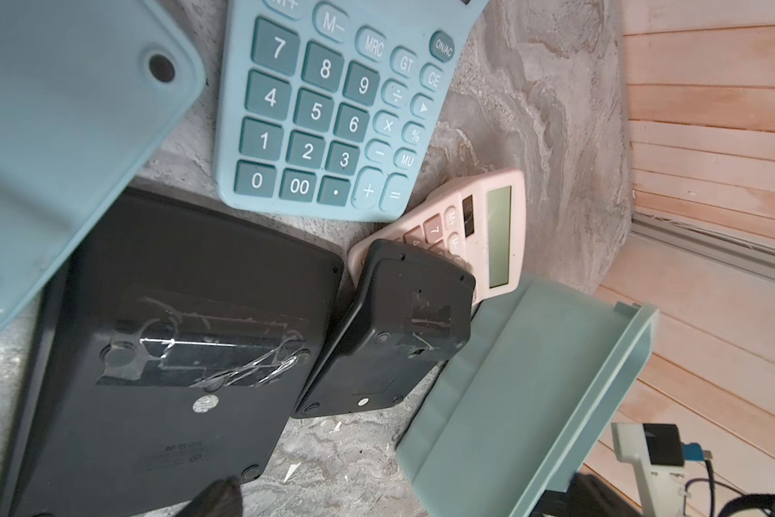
Give me the depth of the teal calculator at pixel (342, 51). (Unit: centimeters)
15.2cm.
How far should I advance the hand so its fingertips are level with the pink calculator at pixel (469, 220) in centimeters?
19.1cm.
In its own camera frame, must the tool tip rise or drop to point straight at the teal calculator at pixel (342, 51)?
Up.
Up or down, and how much, to bring the fingers in line with the pink calculator at pixel (469, 220) in the wrist camera picture in centimeters?
1.7cm up.
